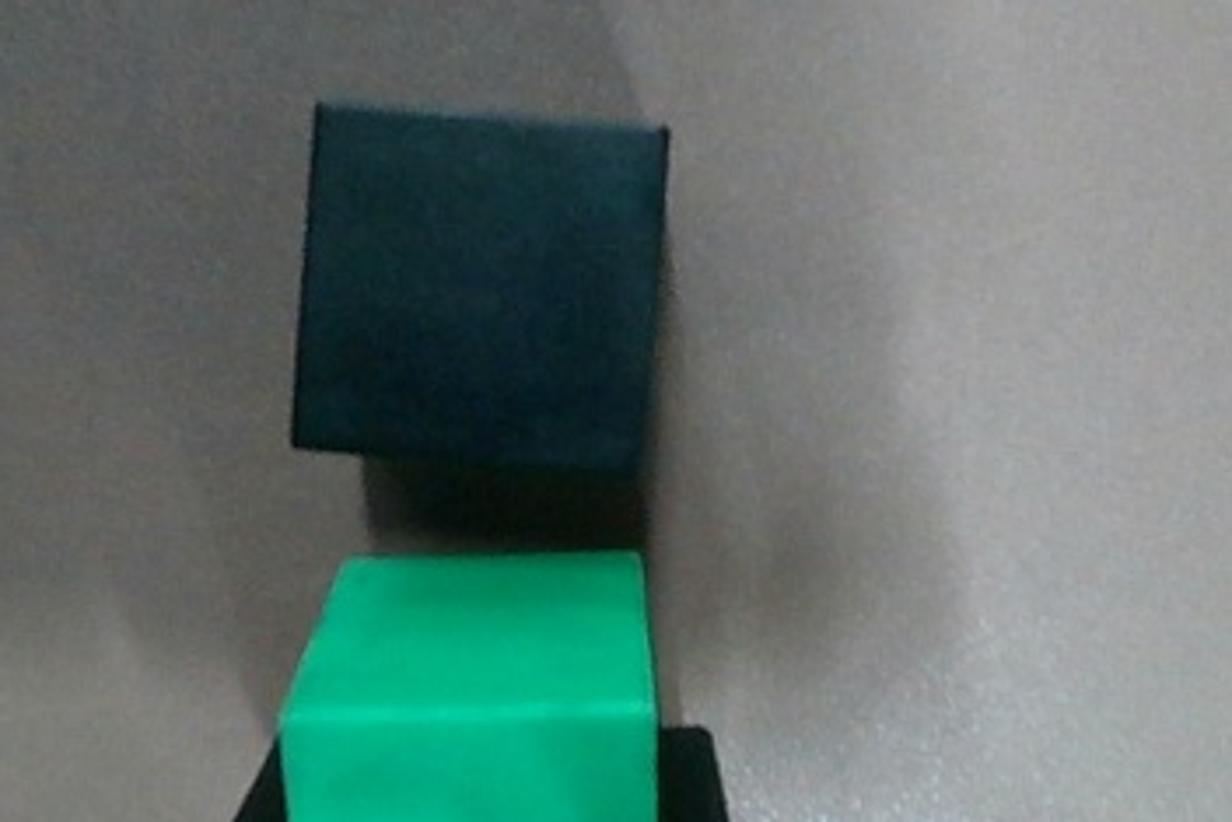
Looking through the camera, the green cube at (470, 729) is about 4.8 in away.
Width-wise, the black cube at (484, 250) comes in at 1.3 in.
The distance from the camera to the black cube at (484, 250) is 5.0 in.
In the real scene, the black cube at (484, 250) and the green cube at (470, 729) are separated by 1.7 in, point to point.
